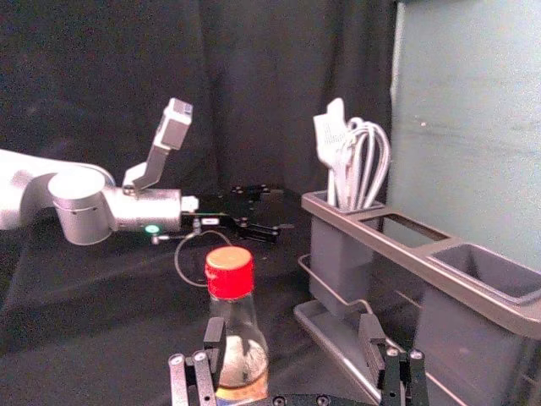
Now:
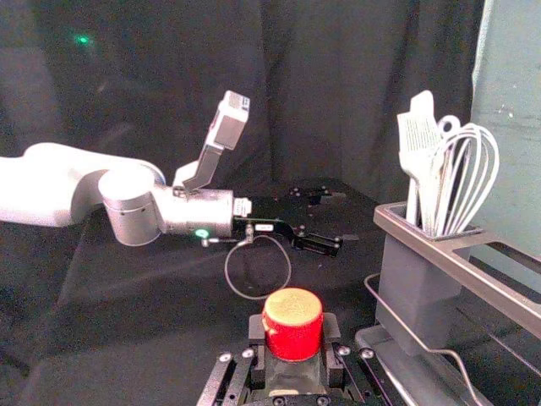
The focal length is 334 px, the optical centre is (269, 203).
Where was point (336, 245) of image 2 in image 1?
[274, 233]
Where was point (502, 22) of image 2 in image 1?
[410, 46]
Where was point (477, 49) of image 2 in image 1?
[393, 68]
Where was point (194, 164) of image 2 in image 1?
[143, 165]
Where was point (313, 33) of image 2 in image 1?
[251, 50]
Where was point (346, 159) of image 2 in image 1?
[287, 165]
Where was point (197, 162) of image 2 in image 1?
[145, 163]
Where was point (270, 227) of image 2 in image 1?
[216, 221]
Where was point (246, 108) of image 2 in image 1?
[189, 113]
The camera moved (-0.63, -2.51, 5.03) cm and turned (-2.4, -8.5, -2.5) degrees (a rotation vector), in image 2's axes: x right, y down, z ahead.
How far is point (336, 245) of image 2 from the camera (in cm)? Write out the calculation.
Same point in image 1: (274, 233)
Lens distortion: small
Corrected for the turn = (274, 233) rotated by (2.4, 8.5, 2.5) degrees = (323, 221)
Parallax in y = 221 − 245 = -24 px
Pixels from centre = 221 − 203 = 18 px
Depth = (focal length × move down − pixels from centre × move ahead) ÷ parallax = (334 × (-2.51) − 18 × 5.03) ÷ (-24) = (-838.34 − 90.54) ÷ (-24) = -928.88 ÷ (-24) = 38.7 cm
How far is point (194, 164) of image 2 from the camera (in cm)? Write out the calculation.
Same point in image 1: (143, 165)
Lens distortion: small
Corrected for the turn = (143, 165) rotated by (2.4, 8.5, 2.5) degrees = (198, 148)
Parallax in y = 148 − 164 = -16 px
Pixels from centre = 148 − 203 = -55 px
Depth = (focal length × move down − pixels from centre × move ahead) ÷ parallax = (334 × (-2.51) − (-55) × 5.03) ÷ (-16) = (-838.34 − (-276.65)) ÷ (-16) = -561.69 ÷ (-16) = 35.1 cm
